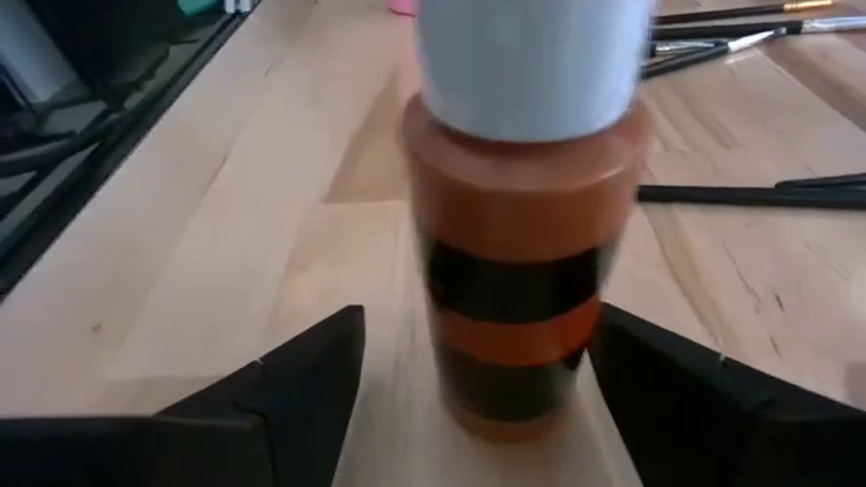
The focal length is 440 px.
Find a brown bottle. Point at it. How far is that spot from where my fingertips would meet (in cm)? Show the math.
Where the fingertips would meet: at (484, 317), depth: about 10.9 cm
Brown bottle: at (536, 211), depth: about 5.5 cm
Forward = object depth - fingertip depth = 5.5 - 10.9 = -5.4 cm
Right of the fingertips: about 0.1 cm
Down from the fingertips: about -2.2 cm
Distance = sqrt(forward^2 + right^2 + down^2) = sqrt((-5.4)^2 + 0.1^2 + (-2.2)^2) = 5.8 cm
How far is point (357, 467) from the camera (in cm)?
10.2
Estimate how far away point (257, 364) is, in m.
0.07
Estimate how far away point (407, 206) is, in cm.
16.5
